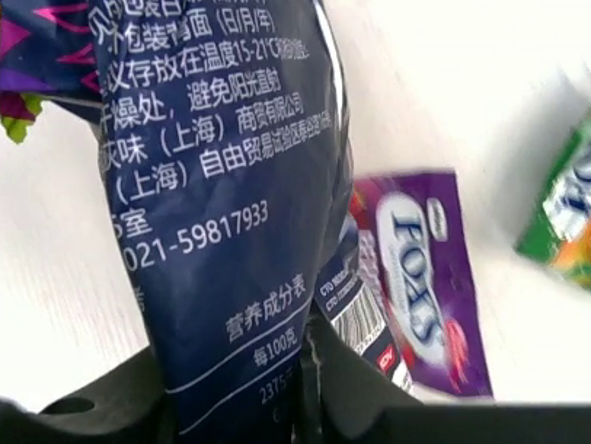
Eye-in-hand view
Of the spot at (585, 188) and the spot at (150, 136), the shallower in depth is the spot at (150, 136).
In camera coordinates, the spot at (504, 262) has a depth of 36 cm.
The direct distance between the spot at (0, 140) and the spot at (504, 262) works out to 31 cm.
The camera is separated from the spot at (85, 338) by 32 cm.
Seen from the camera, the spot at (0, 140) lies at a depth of 33 cm.
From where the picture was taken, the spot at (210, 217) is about 8 cm away.
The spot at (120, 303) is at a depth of 33 cm.
